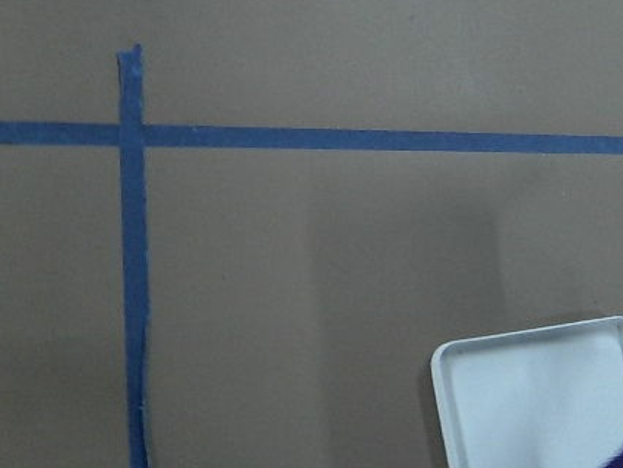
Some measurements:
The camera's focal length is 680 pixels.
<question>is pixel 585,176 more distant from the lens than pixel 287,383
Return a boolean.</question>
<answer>true</answer>
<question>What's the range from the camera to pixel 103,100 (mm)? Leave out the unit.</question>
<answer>297</answer>
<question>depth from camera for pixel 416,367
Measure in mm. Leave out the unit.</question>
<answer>296</answer>
